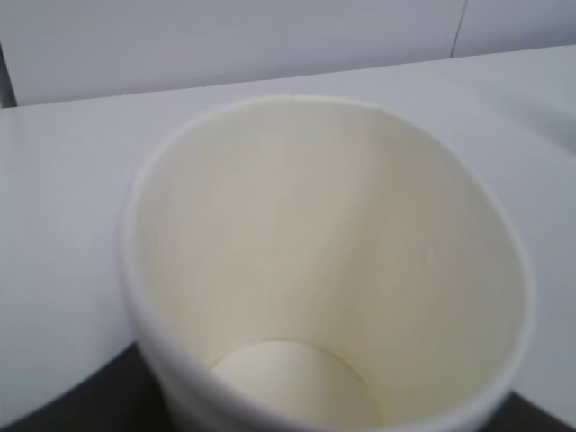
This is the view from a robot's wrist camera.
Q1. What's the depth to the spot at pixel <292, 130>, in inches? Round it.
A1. roughly 4 inches

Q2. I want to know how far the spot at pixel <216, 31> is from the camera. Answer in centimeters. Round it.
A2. roughly 32 centimeters

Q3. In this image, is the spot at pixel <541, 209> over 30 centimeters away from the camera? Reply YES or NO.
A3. NO

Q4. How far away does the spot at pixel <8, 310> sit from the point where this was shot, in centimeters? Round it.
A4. roughly 15 centimeters

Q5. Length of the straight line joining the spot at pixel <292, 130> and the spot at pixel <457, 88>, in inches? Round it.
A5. roughly 12 inches

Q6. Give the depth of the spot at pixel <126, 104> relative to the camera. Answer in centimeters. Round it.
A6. roughly 29 centimeters

